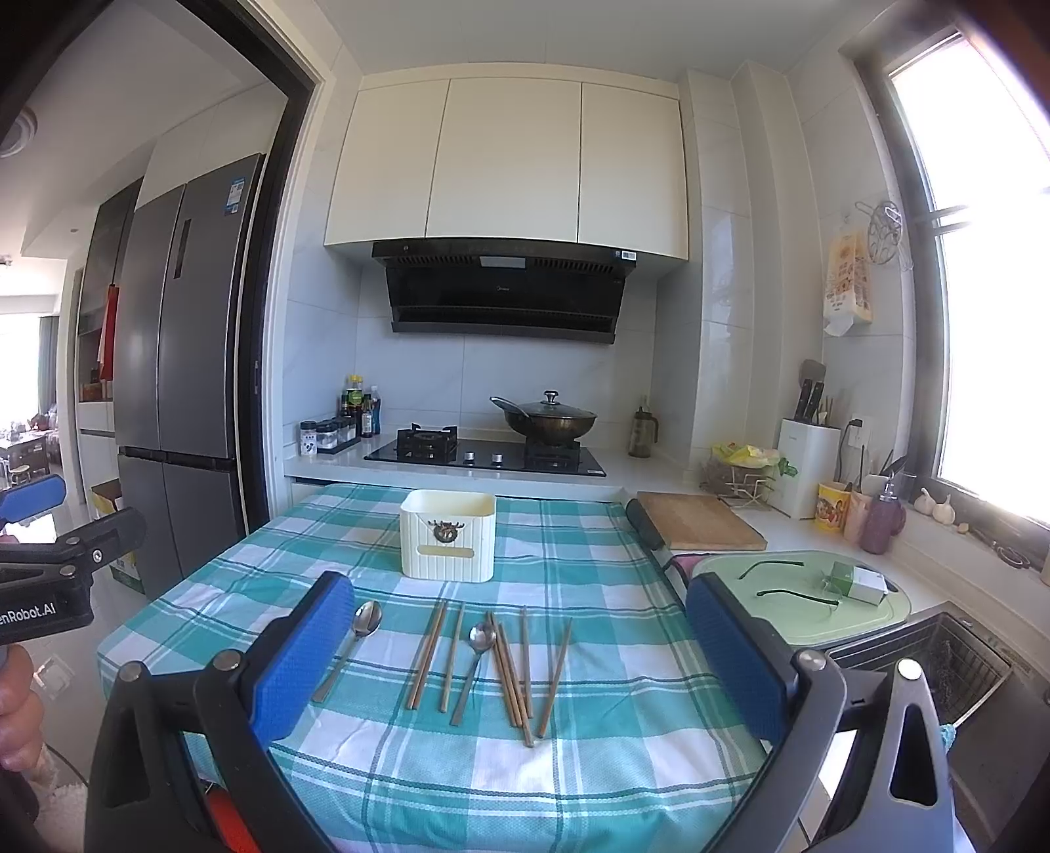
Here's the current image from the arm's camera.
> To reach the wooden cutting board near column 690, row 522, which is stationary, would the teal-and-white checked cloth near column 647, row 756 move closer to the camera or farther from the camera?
Farther.
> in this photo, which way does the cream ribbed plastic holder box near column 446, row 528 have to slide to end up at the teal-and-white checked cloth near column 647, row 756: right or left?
Right.
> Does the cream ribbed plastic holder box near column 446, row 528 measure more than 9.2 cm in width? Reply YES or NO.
YES.
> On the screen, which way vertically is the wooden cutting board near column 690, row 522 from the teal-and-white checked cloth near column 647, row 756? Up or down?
Up.
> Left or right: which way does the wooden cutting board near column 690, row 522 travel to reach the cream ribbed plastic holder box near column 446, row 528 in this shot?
Left.
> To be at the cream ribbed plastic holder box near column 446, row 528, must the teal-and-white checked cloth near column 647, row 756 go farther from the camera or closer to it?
Farther.
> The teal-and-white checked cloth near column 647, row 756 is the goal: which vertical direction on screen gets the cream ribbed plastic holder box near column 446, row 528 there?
Down.
